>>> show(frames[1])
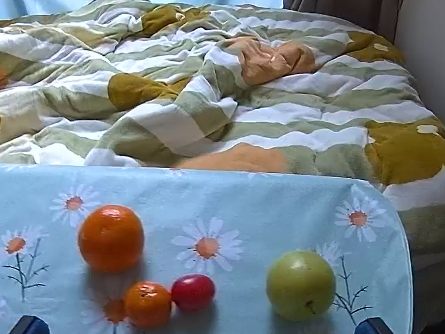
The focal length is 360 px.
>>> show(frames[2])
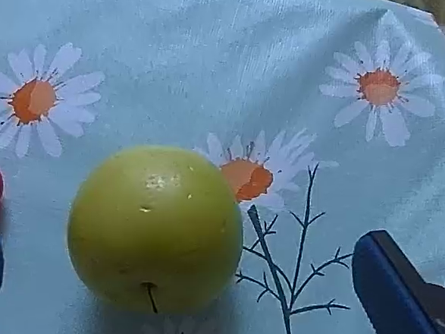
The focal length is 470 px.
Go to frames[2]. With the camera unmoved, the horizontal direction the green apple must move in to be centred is right.
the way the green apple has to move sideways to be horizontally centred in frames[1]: left.
